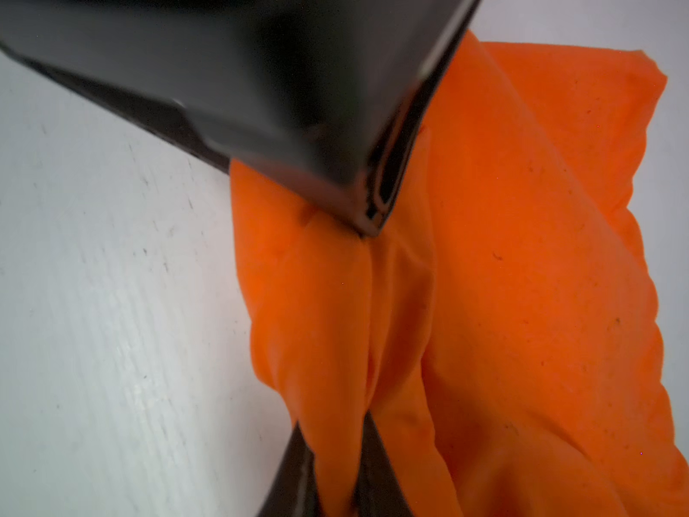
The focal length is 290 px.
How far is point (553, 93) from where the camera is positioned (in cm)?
17.9

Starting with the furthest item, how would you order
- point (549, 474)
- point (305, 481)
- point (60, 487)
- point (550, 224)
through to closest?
1. point (550, 224)
2. point (549, 474)
3. point (60, 487)
4. point (305, 481)

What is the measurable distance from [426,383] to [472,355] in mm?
27

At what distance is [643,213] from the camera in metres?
0.22

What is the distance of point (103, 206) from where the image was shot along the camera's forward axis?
0.11 metres

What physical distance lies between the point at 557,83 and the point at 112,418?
10.81 inches

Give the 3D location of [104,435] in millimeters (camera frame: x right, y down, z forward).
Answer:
(-92, 63, 105)

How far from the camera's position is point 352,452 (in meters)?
0.07

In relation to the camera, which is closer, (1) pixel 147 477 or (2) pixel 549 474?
(1) pixel 147 477

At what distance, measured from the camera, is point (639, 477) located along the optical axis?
175 mm

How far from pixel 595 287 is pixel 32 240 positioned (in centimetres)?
27.1

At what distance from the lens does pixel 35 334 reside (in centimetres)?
10.1

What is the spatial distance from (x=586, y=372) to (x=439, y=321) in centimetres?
9.8

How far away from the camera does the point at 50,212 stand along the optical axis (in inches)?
4.20

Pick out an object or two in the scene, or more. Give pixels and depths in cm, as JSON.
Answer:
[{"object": "orange shorts", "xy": [539, 268], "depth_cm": 16.1}]

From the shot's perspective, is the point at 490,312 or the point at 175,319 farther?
the point at 490,312

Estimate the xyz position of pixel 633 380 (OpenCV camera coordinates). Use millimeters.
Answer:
(169, 67, 182)

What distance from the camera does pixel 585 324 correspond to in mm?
169
